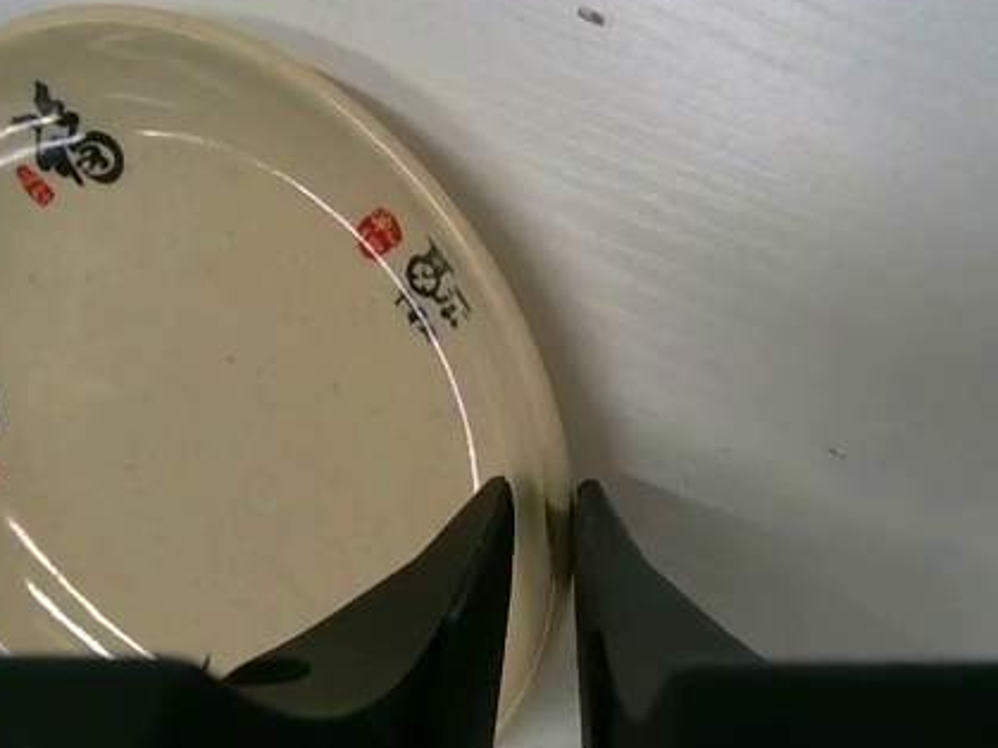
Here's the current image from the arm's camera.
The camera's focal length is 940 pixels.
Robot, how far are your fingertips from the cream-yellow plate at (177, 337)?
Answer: The distance separating the cream-yellow plate at (177, 337) from the fingertips is 0.077 meters.
